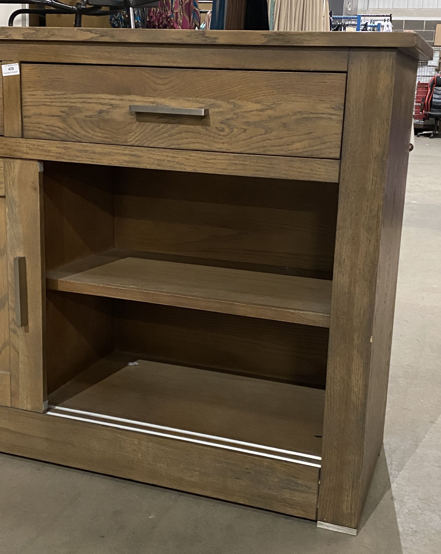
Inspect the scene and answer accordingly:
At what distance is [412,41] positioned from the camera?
98cm

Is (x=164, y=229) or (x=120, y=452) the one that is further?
(x=164, y=229)

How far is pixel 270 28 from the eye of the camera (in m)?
1.31

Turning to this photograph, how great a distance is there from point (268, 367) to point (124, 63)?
85 centimetres

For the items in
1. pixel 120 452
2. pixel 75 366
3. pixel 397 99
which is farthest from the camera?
pixel 75 366

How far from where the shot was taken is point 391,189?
1.14 m

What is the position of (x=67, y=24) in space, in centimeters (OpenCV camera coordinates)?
(-37, -61, 153)

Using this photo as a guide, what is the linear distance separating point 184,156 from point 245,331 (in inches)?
24.7

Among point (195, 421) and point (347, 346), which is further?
point (195, 421)

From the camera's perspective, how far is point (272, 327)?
1614mm

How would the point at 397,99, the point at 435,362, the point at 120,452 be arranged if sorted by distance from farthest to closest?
the point at 435,362, the point at 120,452, the point at 397,99

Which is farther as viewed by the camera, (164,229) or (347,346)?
(164,229)

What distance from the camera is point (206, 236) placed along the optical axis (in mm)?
1610

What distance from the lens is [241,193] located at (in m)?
1.55

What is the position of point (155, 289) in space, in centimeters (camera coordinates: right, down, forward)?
(-13, 3, 128)

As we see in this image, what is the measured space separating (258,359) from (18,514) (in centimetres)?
69

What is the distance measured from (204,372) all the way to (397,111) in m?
0.85

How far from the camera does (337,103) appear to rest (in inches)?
40.8

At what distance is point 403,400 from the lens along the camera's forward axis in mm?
1792

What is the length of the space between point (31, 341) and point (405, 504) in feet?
2.81

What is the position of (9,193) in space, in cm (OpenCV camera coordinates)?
(-43, -17, 128)

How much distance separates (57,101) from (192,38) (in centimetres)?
30

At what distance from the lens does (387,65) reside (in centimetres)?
100
